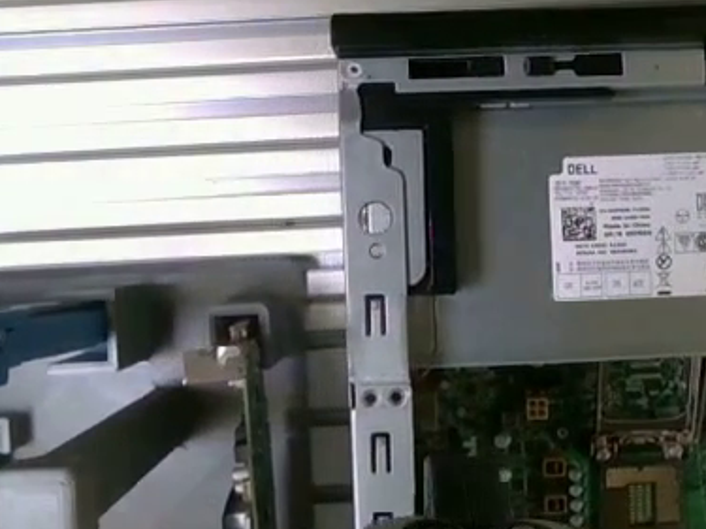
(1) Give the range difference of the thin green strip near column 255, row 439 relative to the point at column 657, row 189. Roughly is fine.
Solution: Something like 4 in.
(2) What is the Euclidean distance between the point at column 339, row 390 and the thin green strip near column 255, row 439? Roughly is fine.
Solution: It's about 3 in.
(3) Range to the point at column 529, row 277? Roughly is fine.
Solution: Maybe 9 in.
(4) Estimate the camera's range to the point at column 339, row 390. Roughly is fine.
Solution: Maybe 15 in.
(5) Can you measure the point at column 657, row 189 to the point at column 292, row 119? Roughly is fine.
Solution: ~8 in
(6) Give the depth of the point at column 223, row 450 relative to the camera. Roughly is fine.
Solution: The camera is 15 in from the point at column 223, row 450.
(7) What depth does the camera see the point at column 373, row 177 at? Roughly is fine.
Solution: Close to 8 in.
